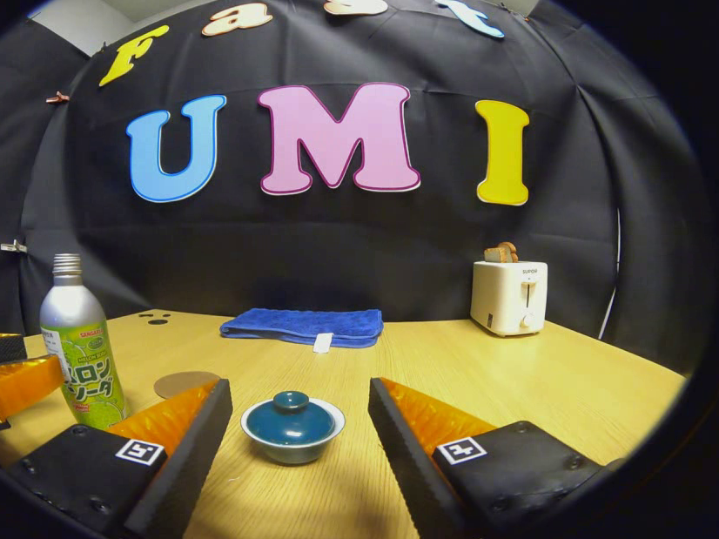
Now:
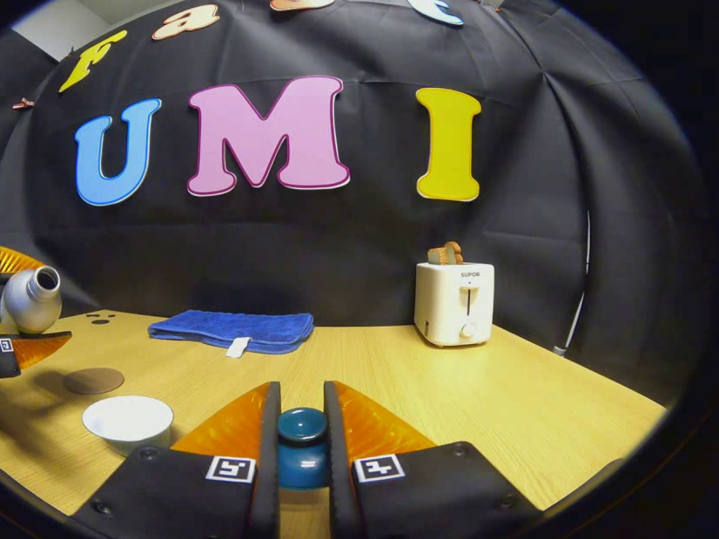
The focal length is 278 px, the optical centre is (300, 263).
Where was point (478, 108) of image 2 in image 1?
[527, 120]
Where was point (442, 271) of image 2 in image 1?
[506, 268]
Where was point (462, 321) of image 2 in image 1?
[523, 313]
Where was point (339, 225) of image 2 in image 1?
[410, 225]
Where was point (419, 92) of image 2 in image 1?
[477, 104]
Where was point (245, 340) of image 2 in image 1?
[328, 335]
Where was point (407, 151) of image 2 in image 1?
[466, 157]
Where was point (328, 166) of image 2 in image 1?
[401, 170]
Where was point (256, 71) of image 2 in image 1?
[324, 74]
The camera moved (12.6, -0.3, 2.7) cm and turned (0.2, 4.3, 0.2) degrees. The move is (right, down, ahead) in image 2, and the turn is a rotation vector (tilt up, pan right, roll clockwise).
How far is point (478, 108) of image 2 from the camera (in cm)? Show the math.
In image 1: (527, 120)
Lens distortion: too large to triangulate
Estimated depth ≈ 46.7 cm
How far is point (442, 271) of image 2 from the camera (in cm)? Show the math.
In image 1: (506, 268)
Lens distortion: too large to triangulate
Estimated depth ≈ 45.2 cm
